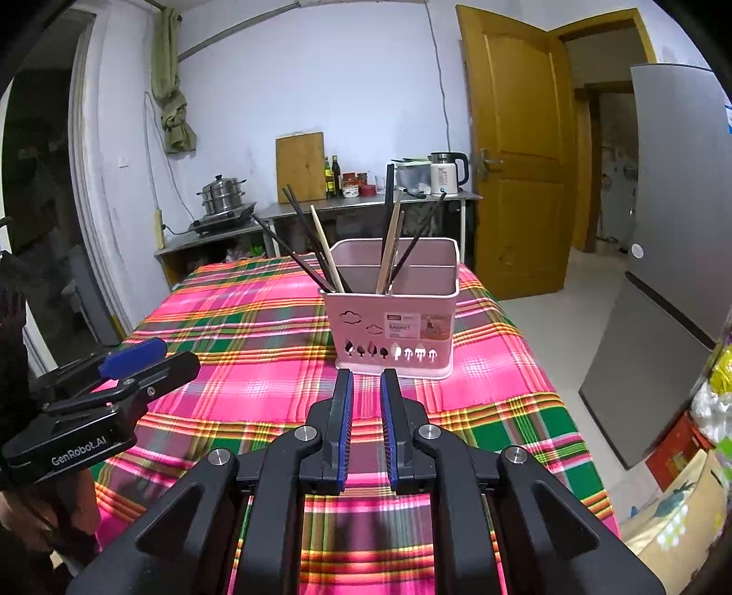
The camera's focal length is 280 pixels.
- depth order the spot at (592, 293) vs the spot at (170, 110) - farther: The spot at (592, 293).
- depth order the spot at (461, 520) vs the spot at (309, 291) - farther: The spot at (309, 291).
- depth order the spot at (236, 166) vs the spot at (439, 390) - farther: The spot at (236, 166).
- spatial distance the spot at (461, 520) to the spot at (309, 291): 51.5 centimeters.
